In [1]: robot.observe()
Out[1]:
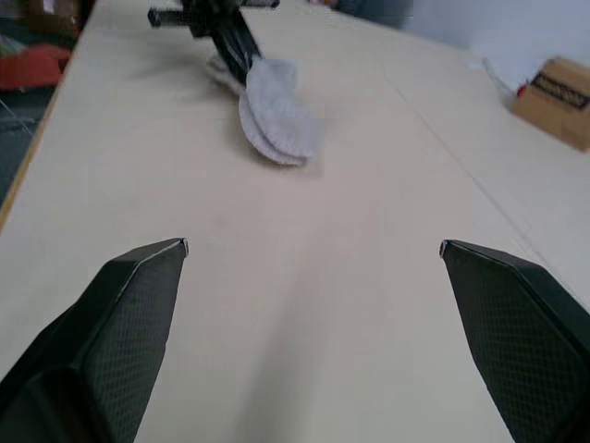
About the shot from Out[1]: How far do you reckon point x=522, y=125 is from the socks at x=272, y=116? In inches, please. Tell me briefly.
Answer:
Roughly 22.0in.
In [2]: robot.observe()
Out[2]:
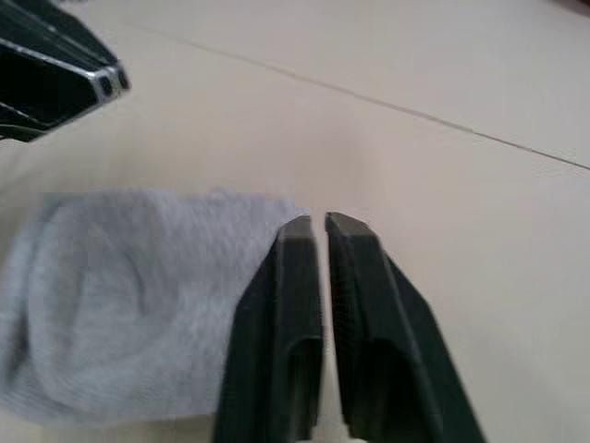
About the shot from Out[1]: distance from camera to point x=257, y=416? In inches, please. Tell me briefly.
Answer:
Roughly 5.9in.
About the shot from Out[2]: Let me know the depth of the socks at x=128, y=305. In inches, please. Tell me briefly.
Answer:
Close to 4.5in.
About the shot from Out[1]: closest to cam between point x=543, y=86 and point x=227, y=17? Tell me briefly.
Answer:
It looks like point x=227, y=17 is nearer.
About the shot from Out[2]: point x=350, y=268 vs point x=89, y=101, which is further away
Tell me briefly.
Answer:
That's point x=89, y=101.
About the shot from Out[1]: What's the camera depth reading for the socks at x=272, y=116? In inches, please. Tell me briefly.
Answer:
I'd estimate 11.9in.
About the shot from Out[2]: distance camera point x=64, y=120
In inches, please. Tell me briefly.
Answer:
It's 4.2in away.
